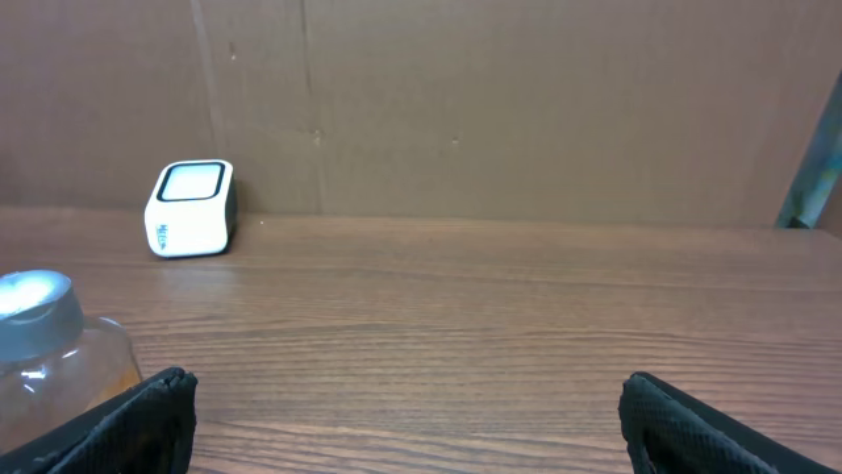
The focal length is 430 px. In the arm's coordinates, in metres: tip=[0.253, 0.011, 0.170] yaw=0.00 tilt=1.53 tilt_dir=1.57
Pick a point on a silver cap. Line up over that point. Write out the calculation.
Silver cap: at (42, 321)
Going straight down, the gripper lands: below the picture
Offset right in the picture ≈ -0.146 m
Offset up in the picture ≈ 0.062 m
Picture right, in the arm's axes = (cos(yaw), sin(yaw)) = (cos(0.00), sin(0.00)) = (1.000, 0.000)
Picture up, in the arm's axes = (-sin(yaw), cos(yaw)) = (0.000, 1.000)
Move = offset right * picture right + offset up * picture up = -0.146 * (1.000, 0.000) + 0.062 * (0.000, 1.000) = (-0.146, 0.062) m
Target = tip + move = (0.253, 0.011) + (-0.146, 0.062) = (0.107, 0.073) m
Distance to move = sqrt((-0.146)^2 + 0.062^2) = 0.159 m
Already lined up (within 0.02 m)? 0.159 >= 0.02, so no
